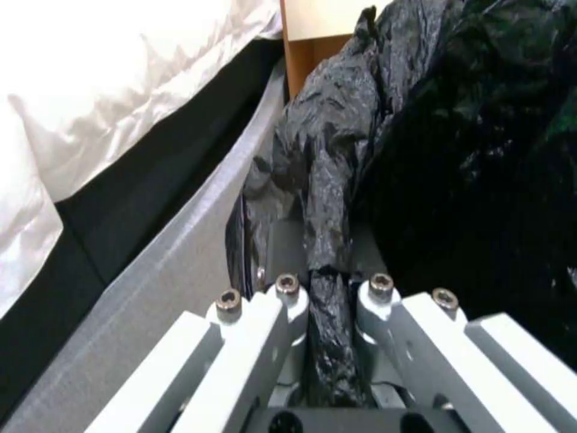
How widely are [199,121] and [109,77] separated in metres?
0.24

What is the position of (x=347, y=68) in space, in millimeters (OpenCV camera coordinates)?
(25, -47, 124)

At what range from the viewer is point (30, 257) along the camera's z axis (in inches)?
11.07

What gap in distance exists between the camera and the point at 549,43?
0.433ft

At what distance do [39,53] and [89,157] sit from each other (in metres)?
0.10

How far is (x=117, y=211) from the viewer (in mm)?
433

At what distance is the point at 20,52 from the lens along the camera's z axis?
25.9cm

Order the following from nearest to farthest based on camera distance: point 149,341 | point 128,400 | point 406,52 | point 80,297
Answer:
point 128,400 < point 406,52 < point 80,297 < point 149,341

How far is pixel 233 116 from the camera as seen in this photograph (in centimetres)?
70.3

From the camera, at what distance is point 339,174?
10.6 centimetres

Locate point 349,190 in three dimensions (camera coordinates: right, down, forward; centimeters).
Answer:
(2.2, -0.7, 10.8)

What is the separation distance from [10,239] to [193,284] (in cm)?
30.9

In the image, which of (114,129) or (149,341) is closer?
(114,129)

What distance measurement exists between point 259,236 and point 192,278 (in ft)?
1.46

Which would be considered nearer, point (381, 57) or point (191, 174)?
point (381, 57)

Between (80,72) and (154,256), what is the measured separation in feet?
0.78

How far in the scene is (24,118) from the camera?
259 millimetres

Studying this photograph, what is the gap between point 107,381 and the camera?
0.42 metres

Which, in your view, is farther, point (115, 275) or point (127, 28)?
point (115, 275)

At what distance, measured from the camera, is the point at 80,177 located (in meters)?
0.35

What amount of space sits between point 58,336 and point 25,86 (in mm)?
239

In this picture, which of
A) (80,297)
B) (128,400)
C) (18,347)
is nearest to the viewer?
(128,400)

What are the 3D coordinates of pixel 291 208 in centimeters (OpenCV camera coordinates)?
(0.1, -0.3, 12.7)
